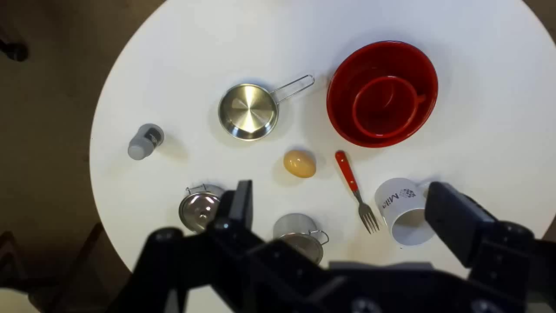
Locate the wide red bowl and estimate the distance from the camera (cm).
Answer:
(382,56), 47.7 cm

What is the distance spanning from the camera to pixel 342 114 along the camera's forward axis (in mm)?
530

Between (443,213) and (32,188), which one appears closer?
(443,213)

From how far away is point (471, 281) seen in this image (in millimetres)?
83

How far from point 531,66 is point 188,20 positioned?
54.9 centimetres

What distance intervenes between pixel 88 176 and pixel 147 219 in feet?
3.628

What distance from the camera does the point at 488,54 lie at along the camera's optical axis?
504mm

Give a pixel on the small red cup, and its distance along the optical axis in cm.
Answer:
(385, 106), 52.9 cm

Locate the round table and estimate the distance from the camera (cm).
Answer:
[278, 39], 50.4 cm

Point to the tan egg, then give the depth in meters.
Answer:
(299, 164), 0.555 meters

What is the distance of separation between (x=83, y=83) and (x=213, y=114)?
1095mm

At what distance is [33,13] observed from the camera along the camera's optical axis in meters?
1.237

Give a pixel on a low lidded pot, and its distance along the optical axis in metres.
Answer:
[198, 213], 0.612 metres

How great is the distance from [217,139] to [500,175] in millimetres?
537

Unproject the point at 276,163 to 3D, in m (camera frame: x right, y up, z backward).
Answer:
(-0.004, -0.010, -0.602)

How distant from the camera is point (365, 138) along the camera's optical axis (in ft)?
1.706

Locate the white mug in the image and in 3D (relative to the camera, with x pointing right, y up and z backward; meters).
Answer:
[397,197], at (0.207, -0.070, -0.560)

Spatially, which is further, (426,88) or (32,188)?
(32,188)

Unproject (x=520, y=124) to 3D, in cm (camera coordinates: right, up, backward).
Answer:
(42.0, 5.7, -55.6)

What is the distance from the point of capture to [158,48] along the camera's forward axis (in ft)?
1.695

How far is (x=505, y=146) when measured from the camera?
57.5cm

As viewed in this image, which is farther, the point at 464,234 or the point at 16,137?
the point at 16,137

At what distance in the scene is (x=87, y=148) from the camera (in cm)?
150.0
